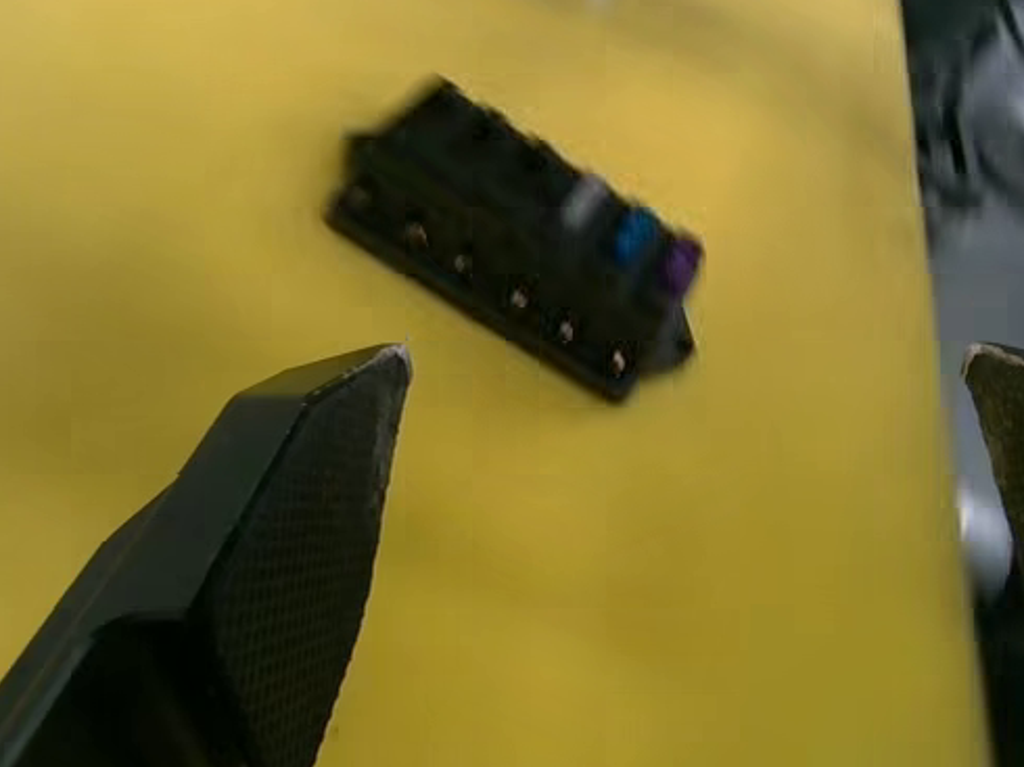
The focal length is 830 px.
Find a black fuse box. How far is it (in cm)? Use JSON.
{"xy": [454, 197], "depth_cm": 20.9}
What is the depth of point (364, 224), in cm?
21.8
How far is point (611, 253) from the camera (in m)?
0.212
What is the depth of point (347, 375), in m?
0.082
